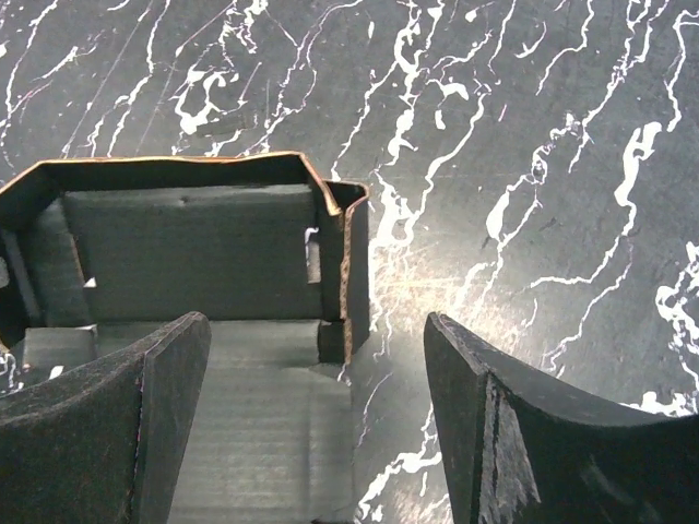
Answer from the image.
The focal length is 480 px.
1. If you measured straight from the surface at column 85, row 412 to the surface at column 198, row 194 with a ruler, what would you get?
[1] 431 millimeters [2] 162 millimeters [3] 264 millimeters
[2] 162 millimeters
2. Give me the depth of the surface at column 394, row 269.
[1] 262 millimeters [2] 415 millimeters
[1] 262 millimeters
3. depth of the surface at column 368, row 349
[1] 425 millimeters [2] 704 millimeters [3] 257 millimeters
[3] 257 millimeters
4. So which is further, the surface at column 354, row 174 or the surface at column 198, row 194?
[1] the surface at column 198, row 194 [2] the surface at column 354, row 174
[2] the surface at column 354, row 174
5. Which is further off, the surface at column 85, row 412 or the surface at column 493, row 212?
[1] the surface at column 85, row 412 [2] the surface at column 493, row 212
[2] the surface at column 493, row 212
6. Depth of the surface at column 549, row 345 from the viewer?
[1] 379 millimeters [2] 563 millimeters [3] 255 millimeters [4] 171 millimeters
[3] 255 millimeters
